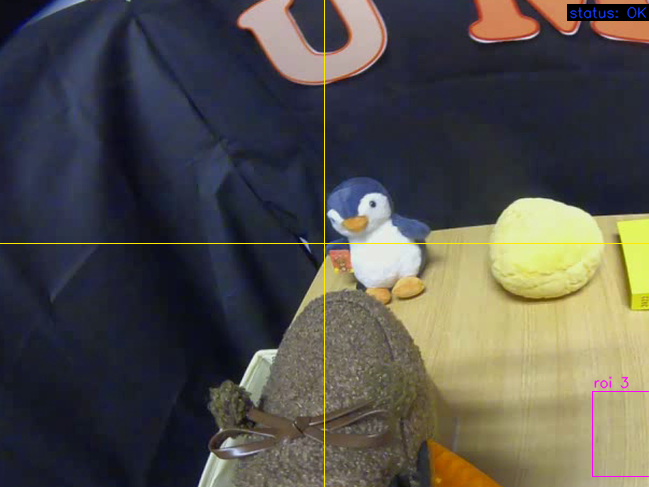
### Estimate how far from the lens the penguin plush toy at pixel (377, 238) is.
0.554 m.

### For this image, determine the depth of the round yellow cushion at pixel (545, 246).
0.389 m.

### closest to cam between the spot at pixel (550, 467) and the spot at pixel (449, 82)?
The spot at pixel (550, 467).

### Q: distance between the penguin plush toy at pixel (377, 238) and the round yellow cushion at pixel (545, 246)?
0.256 m.

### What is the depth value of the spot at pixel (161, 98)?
0.805 m.

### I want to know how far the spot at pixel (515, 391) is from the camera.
0.345 m.

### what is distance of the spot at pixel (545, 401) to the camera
0.312 m.

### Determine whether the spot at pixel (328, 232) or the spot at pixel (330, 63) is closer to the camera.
The spot at pixel (330, 63).

